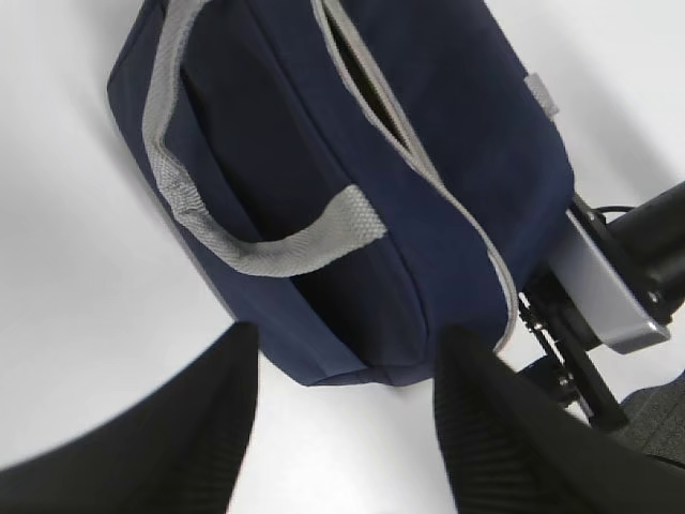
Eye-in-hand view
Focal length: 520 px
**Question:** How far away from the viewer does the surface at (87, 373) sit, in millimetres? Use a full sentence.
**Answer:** From the lens, the surface at (87, 373) is about 357 mm away.

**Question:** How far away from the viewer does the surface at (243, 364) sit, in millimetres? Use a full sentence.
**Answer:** From the lens, the surface at (243, 364) is about 101 mm away.

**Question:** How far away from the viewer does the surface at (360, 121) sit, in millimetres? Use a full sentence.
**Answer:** From the lens, the surface at (360, 121) is about 178 mm away.

